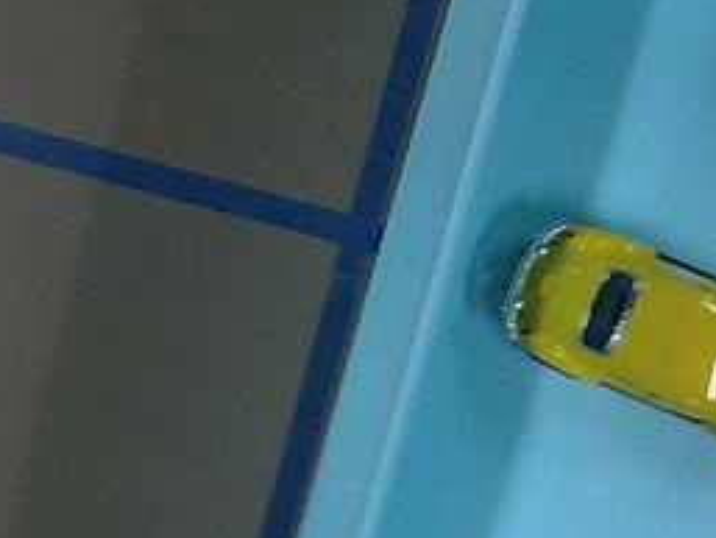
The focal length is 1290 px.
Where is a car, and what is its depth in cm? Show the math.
Location: (600, 308)
Opposite edges: (649, 402), (704, 271)
Size in the image = sqrt((704 - 649)^2 + (402 - 271)^2) = 142 px
Physical size: about 4.3 cm
Distance = focal length * physical size / size in the image = 1290 * 4.3 / 142 = 39.1 cm
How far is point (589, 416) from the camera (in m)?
0.420
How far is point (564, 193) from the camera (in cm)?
41.0
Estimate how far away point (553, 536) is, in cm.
42.5
